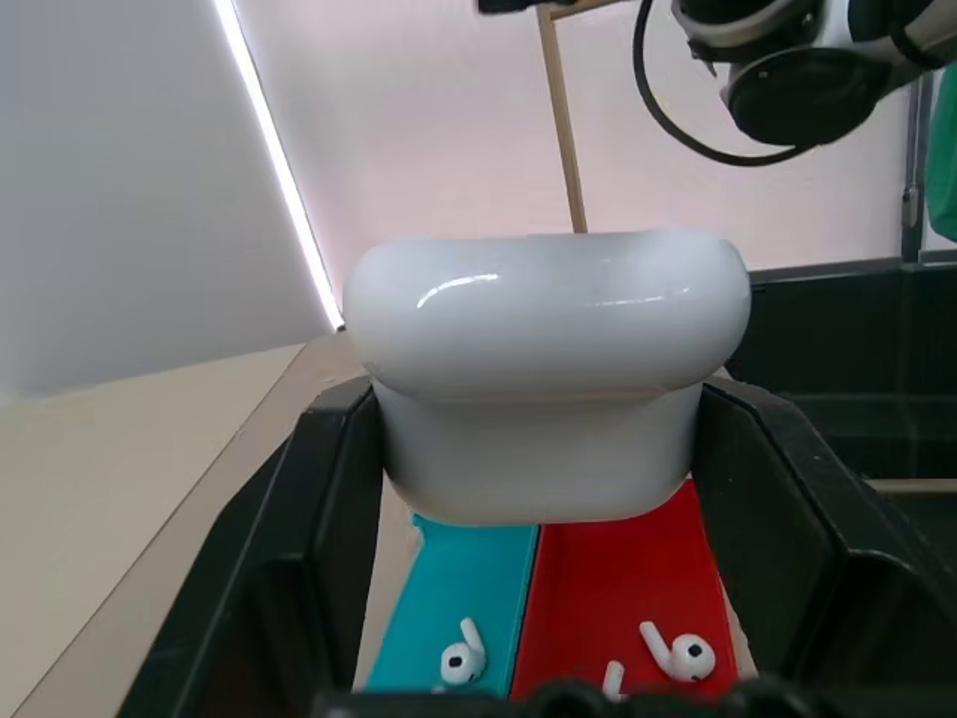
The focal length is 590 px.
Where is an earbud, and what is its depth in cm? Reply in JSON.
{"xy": [690, 661], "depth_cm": 20.4}
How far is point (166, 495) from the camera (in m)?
0.43
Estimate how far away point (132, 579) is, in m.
0.35
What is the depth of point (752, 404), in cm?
8.0
